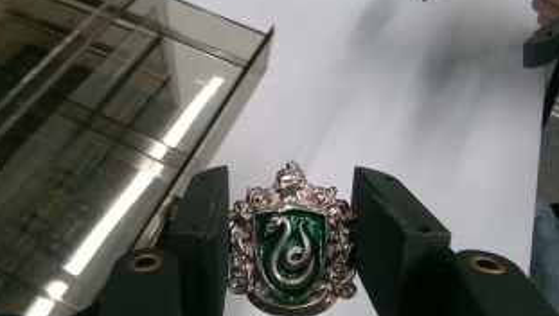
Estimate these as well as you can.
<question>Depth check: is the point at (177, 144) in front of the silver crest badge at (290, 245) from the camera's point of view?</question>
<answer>no</answer>
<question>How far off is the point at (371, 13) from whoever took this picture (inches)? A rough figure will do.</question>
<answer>Roughly 15 inches from the viewpoint.</answer>
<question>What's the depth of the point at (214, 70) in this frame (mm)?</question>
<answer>Close to 308 millimetres.</answer>
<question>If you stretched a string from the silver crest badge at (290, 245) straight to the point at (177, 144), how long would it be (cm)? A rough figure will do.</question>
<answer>That's roughly 20 centimetres.</answer>
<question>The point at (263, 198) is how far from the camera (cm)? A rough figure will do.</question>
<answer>9 centimetres.</answer>
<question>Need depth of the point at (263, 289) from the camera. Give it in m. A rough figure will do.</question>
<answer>The camera is 0.08 metres from the point at (263, 289).</answer>
